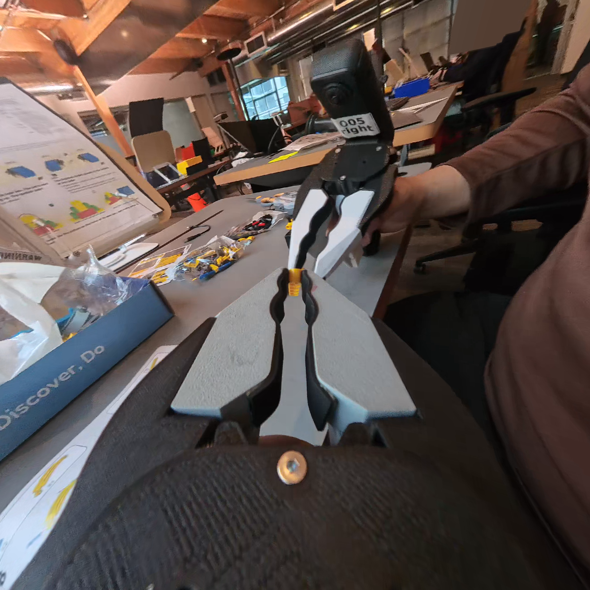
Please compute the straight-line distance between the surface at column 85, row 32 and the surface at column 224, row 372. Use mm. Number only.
7170

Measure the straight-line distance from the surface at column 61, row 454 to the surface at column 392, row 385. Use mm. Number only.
256

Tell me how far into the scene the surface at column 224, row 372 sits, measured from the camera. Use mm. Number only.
74

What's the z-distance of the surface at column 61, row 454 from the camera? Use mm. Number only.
188

